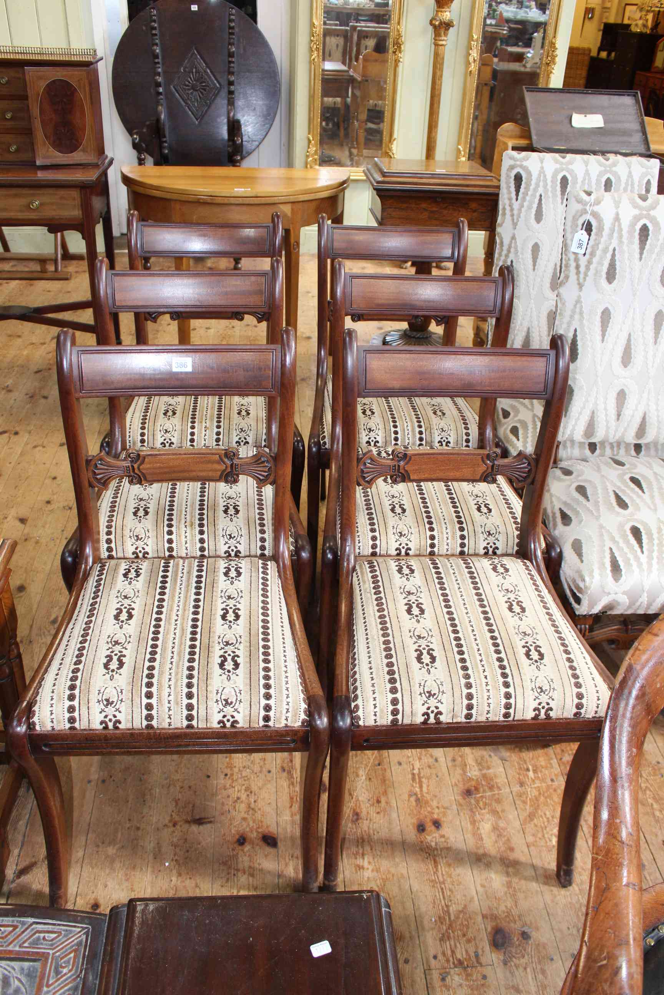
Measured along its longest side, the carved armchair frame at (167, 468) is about 0.9 m.
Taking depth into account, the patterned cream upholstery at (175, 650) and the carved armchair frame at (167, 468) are 0.3 m apart.
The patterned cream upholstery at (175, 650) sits 1.8 m from the camera.
